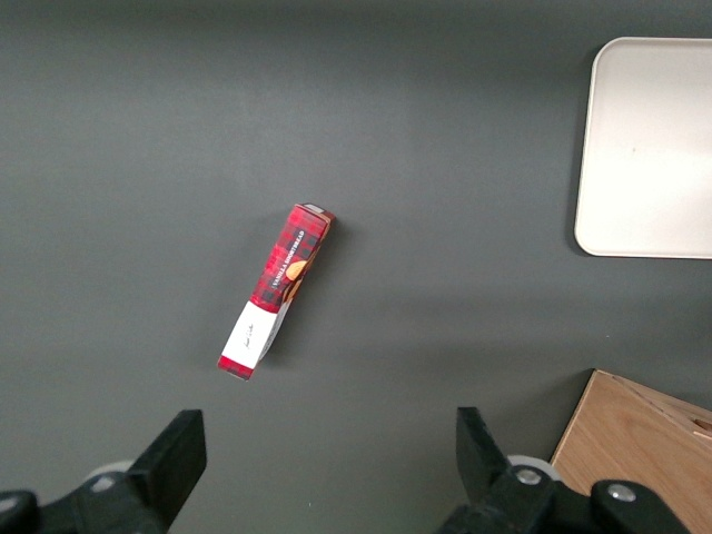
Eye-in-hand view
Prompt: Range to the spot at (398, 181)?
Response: 21.3 inches

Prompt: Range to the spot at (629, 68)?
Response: 20.5 inches

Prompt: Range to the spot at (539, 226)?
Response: 21.7 inches

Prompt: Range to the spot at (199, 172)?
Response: 21.1 inches

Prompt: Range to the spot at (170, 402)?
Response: 23.8 inches

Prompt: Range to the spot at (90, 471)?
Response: 25.4 inches

